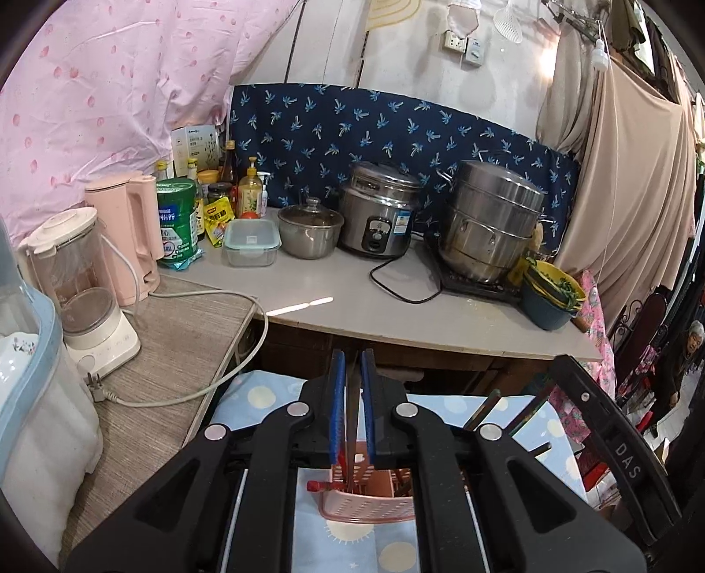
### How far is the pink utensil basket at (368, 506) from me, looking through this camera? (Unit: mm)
Approximately 209 mm.

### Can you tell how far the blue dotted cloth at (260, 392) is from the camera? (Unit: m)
Its depth is about 0.413 m.

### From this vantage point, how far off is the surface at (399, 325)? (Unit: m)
Approximately 0.578 m.

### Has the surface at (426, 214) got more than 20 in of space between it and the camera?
Yes.

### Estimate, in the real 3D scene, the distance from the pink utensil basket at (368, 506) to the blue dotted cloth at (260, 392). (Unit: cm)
Close to 27.1 cm.

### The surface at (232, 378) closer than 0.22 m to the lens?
No.

